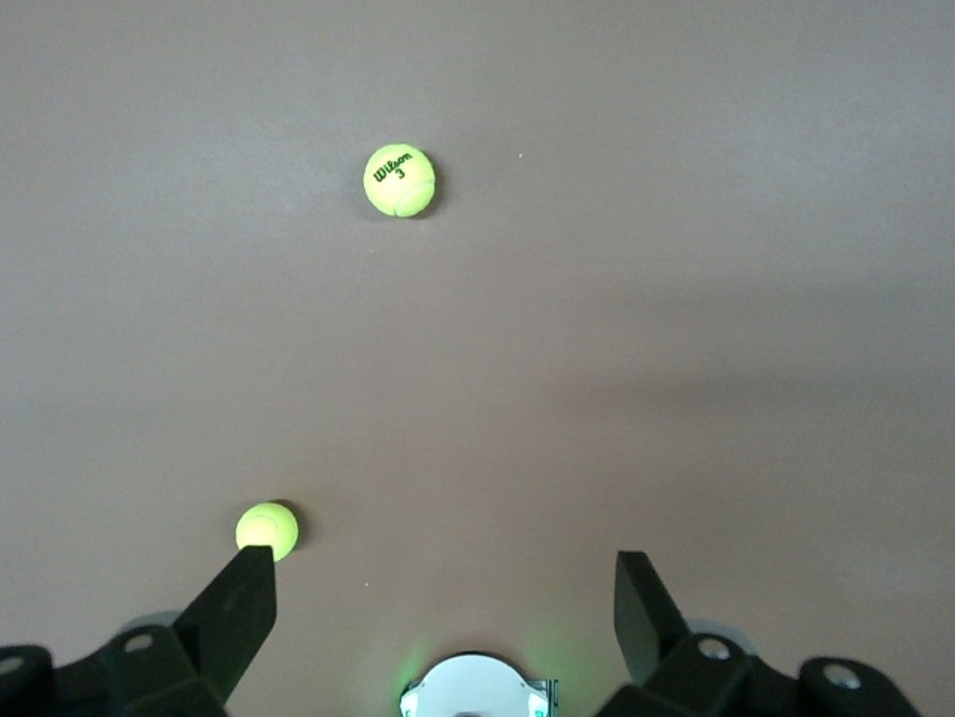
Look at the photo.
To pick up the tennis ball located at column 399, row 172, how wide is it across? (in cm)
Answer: 6.6 centimeters
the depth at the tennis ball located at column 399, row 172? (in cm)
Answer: 54.2 centimeters
